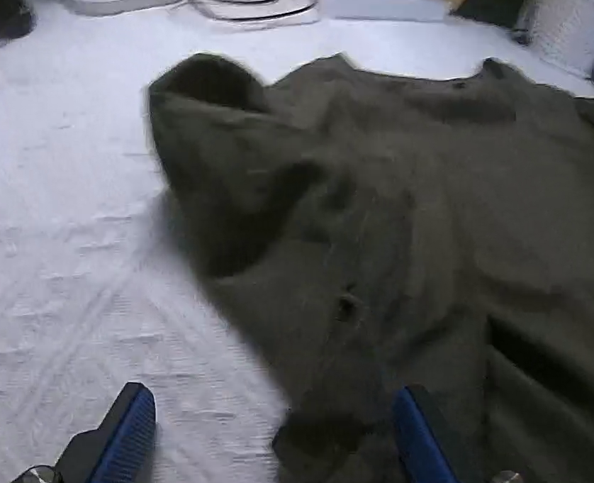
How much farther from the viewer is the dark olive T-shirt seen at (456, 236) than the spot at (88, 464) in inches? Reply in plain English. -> Depth difference is 4.2 in.
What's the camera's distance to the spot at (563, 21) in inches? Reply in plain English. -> The camera is 16.4 in from the spot at (563, 21).
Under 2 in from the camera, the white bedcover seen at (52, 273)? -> no
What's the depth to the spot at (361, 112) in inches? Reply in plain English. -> 9.1 in from the camera.
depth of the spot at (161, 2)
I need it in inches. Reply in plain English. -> 12.2 in or so.
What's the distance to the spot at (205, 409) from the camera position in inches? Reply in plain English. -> Estimated at 4.7 in.
